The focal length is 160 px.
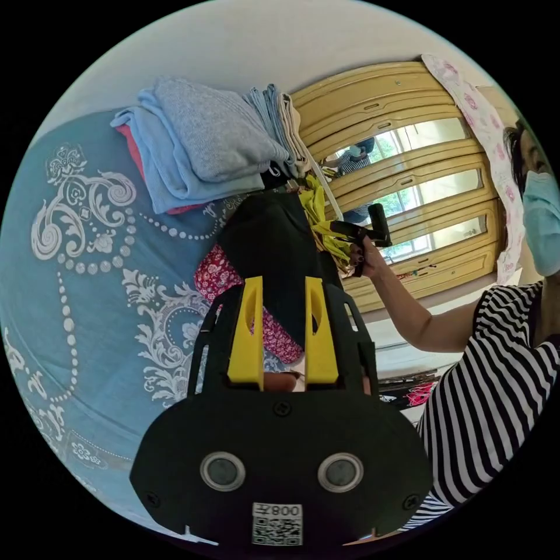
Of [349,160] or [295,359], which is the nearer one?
[295,359]

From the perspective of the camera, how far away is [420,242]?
1.202m

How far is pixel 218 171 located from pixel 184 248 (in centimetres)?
20.3

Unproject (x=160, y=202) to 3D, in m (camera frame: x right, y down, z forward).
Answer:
(-0.240, -0.163, 0.241)

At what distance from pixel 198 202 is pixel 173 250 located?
0.128 m

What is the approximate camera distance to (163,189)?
0.776 feet

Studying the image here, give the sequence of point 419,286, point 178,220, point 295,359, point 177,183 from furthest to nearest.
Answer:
1. point 419,286
2. point 295,359
3. point 178,220
4. point 177,183

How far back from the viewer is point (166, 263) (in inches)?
12.37

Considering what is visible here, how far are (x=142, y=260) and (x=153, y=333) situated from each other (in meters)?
0.153

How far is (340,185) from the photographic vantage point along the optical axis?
1.173 metres

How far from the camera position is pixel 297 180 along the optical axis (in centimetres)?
72.7

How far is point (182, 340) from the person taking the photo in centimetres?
30.4

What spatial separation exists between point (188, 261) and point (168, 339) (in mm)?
189

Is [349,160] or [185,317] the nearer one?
[185,317]

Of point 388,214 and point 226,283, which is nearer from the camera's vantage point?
point 226,283

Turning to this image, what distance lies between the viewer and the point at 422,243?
3.941 ft

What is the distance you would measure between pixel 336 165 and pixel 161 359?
1.545 meters

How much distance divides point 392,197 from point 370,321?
1425mm

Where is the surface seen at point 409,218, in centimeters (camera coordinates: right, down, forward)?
(109.5, -58.9, 110.3)

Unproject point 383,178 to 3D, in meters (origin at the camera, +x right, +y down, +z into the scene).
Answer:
(0.804, -0.863, 1.006)

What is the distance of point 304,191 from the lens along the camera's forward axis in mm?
697

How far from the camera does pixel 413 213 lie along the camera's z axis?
3.483 ft

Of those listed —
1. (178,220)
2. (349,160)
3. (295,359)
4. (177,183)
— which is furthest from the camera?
(349,160)
